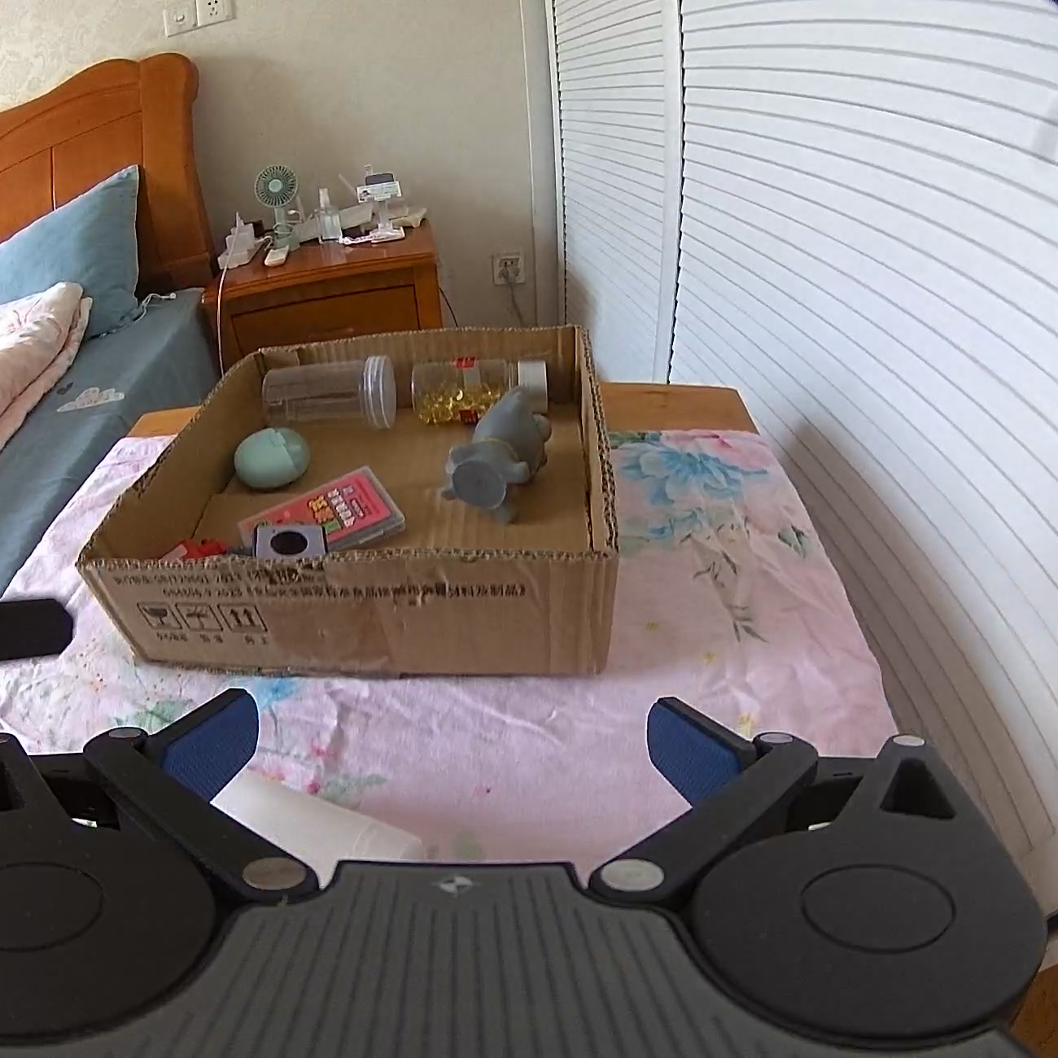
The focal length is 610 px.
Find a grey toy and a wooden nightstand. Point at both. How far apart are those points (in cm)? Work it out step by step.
Grey toy: pixel (504, 453), depth ~ 31.5 cm
Wooden nightstand: pixel (333, 291), depth ~ 108.5 cm
Gap across the image ~ 53.1 cm
Depth gap = 108.5 - 31.5 = 77.0 cm
Straight-line distance = sqrt(gap across the image**2 + depth gap**2) = sqrt(53.1**2 + 77.0**2) = 93.5 cm
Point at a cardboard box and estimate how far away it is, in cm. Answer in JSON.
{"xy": [468, 592], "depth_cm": 23.8}
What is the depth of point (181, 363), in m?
1.000
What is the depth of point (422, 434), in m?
0.420
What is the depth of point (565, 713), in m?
0.263
